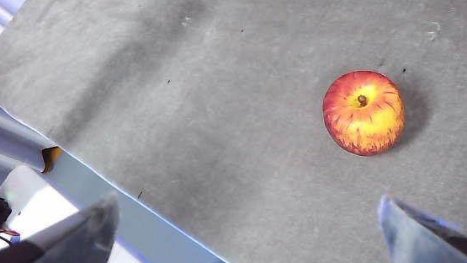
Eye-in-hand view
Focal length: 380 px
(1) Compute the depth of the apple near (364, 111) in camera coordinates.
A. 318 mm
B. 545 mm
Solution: A
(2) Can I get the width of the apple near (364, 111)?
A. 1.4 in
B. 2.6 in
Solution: B
